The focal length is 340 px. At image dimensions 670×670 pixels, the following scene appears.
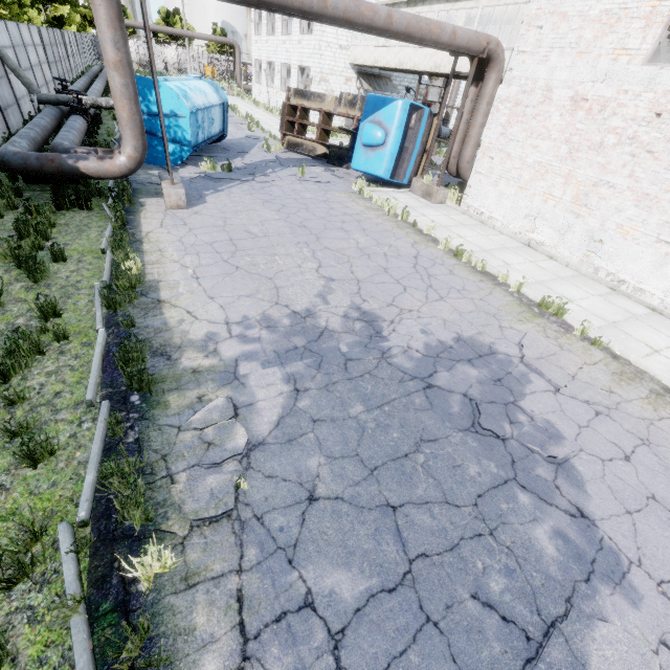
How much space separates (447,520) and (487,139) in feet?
42.9

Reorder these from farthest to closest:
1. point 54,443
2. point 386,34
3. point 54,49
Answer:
1. point 54,49
2. point 386,34
3. point 54,443

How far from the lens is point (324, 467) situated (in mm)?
4027

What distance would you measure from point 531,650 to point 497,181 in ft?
42.4

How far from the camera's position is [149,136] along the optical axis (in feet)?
41.1

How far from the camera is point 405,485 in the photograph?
3.98 meters

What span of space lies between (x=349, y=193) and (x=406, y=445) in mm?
11675

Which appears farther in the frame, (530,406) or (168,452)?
(530,406)

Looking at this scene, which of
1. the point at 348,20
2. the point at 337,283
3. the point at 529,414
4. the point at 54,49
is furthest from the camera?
the point at 54,49

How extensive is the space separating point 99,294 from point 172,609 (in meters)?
5.19

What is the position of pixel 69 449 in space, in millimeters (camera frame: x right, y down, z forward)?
(-3017, 1303, 3809)

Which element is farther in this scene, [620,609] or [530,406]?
[530,406]

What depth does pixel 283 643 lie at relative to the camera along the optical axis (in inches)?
108

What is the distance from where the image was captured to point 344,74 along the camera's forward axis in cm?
2609

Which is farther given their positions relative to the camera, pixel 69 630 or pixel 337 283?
pixel 337 283

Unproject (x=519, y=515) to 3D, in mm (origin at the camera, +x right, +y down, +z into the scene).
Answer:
(2131, 2083, 3863)

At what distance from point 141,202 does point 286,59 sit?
92.6 feet

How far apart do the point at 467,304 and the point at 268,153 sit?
48.8 feet

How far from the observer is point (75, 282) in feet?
20.9

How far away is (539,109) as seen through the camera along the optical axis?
33.9 feet

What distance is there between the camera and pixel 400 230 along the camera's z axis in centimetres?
1086

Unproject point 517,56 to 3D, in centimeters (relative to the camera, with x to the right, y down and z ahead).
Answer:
(580, -886, 1063)

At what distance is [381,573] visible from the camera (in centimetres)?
324
